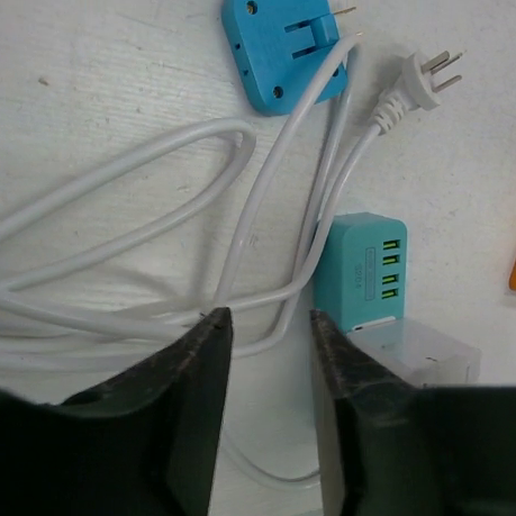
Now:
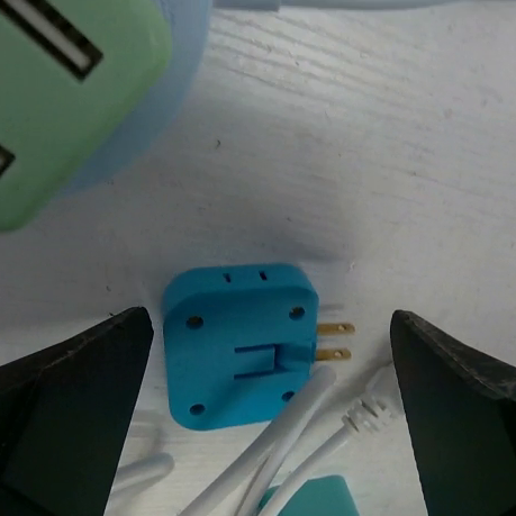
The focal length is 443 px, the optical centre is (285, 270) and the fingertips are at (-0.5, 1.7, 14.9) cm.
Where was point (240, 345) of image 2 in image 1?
[287, 24]
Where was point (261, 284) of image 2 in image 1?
out of view
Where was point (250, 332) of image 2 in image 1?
[289, 10]
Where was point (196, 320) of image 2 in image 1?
[251, 5]
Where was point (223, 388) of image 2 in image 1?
[288, 68]
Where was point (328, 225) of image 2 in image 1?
out of view
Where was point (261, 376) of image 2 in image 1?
[309, 52]
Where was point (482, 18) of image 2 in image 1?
out of view
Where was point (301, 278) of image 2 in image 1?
out of view
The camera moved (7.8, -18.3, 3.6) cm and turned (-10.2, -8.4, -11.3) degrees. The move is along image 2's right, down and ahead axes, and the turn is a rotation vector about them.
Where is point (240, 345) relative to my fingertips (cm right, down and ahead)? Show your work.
Same point in image 1: (287, 24)
Lens distortion: small
Without the rotation = (287, 24) rotated by (10.2, 8.4, 11.3) degrees = (421, -85)
Shift in y = -85 - 345 = -430 px
Pixels from centre = -85 - 270 = -355 px
Depth = (focal length × move down - pixels from centre × move ahead) / shift = (443 × (-18.3) - (-355) × 3.6) / (-430) = (-8106.9 - (-1278)) / (-430) = -6828.9 / (-430) = 15.9 cm
Right of the camera = (x - centre x) × depth / focal length = (240 - 285) × 15.9 / 443 = -1.6 cm
Down from the camera = (y - centre y) × depth / focal length = (345 - 270) × 15.9 / 443 = 2.7 cm
Offset = (right, down, depth) - fingertips = (-1.6, 2.7, 15.9) - (-0.5, 1.7, 14.9) = (-1.1, 1.0, 1.0) cm
Between the fingers? maybe
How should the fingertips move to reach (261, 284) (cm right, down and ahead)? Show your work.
Same point in image 1: out of view, so can't triangulate
Estimated depth ≈ 15.3 cm
Right of the camera = (x - centre x) × depth / focal length = (261 - 285) × 15.3 / 443 = -0.8 cm
Down from the camera = (y - centre y) × depth / focal length = (284 - 270) × 15.3 / 443 = 0.5 cm
Offset = (right, down, depth) - fingertips = (-0.8, 0.5, 15.3) - (-0.5, 1.7, 14.9) = (-0.3, -1.2, 0.4) cm
Between the fingers? maybe
